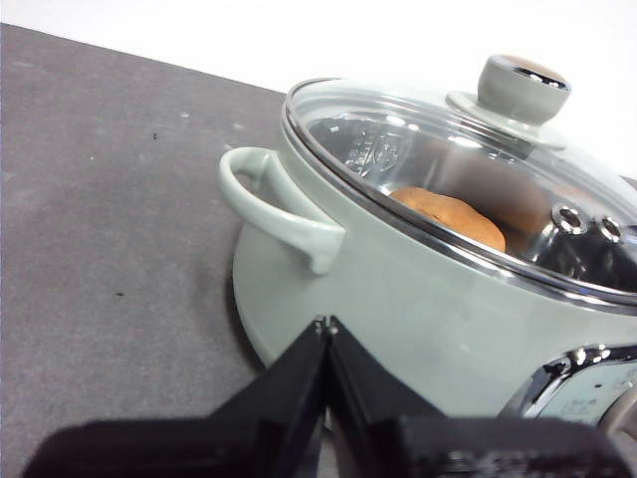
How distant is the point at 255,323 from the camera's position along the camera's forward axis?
240 mm

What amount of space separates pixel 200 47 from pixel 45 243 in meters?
0.507

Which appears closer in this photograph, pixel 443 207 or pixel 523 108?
pixel 523 108

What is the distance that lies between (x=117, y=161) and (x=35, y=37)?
34.6cm

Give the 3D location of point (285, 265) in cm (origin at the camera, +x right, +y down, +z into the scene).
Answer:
(-1.9, 1.2, 21.4)

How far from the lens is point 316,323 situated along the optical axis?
0.123m

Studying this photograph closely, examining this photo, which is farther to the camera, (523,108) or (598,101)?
(598,101)

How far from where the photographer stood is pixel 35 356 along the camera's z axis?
0.228 m

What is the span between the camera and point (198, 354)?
0.260 metres

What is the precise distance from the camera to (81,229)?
316 mm

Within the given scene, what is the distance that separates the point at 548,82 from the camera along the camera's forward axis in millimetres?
230

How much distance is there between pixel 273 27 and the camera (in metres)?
0.709

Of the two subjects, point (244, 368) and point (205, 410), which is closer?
point (205, 410)

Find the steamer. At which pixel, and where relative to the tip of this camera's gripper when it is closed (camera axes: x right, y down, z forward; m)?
[399, 300], offset (0.029, -0.003, 0.044)

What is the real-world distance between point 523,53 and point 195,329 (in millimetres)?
787

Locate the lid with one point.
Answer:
(467, 169)

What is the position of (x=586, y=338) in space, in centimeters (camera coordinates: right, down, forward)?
(9.8, 3.7, 17.0)

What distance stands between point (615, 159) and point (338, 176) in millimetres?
1046

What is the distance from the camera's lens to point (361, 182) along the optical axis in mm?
181

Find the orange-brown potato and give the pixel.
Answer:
[448, 216]
